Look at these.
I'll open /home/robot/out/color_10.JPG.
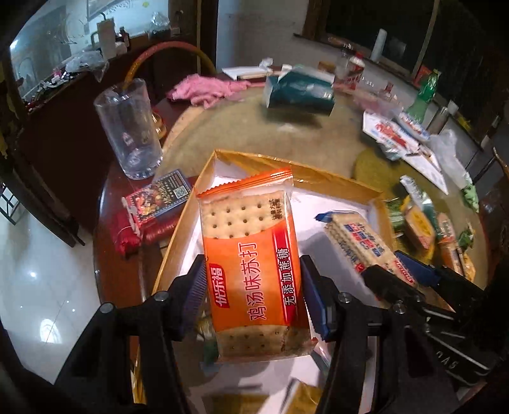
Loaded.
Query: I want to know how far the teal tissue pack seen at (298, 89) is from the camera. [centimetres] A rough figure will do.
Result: 33
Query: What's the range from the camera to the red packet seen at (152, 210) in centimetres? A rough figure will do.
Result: 22
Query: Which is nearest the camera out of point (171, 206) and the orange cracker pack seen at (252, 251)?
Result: orange cracker pack seen at (252, 251)
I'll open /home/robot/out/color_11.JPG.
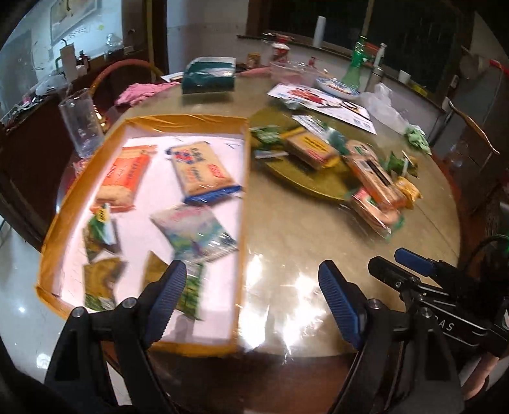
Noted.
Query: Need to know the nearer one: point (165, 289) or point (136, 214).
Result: point (165, 289)
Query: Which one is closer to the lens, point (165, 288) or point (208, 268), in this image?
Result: point (165, 288)
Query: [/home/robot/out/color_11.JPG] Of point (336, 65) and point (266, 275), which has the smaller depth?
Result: point (266, 275)
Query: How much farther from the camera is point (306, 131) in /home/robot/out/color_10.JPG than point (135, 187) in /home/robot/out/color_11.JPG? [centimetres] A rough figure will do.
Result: 16
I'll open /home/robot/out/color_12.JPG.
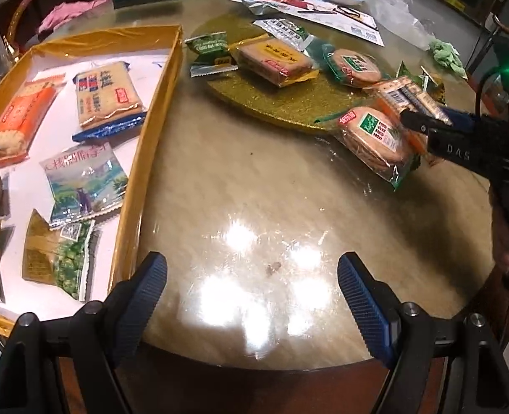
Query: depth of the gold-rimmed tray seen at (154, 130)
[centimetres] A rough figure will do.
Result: 17
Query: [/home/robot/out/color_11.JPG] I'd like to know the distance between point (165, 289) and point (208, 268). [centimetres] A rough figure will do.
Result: 10
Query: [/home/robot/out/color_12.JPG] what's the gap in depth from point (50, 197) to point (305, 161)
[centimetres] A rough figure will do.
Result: 9
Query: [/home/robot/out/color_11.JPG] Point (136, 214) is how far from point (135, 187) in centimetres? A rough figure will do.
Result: 4
